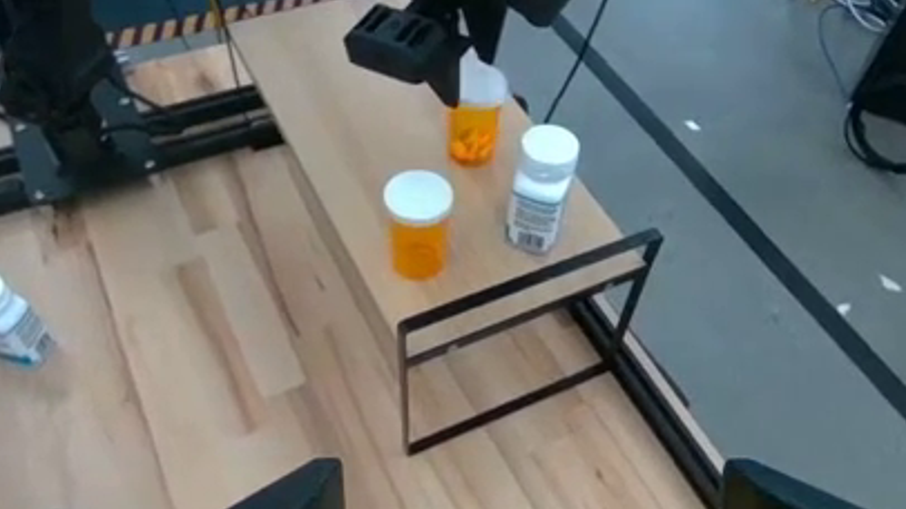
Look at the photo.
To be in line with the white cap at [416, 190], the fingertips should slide 4.8 centimeters left.
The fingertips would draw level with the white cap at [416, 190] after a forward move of 38.9 centimeters.
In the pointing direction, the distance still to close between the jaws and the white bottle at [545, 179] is 40.0 centimeters.
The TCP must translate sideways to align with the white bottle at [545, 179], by 3.8 centimeters right.
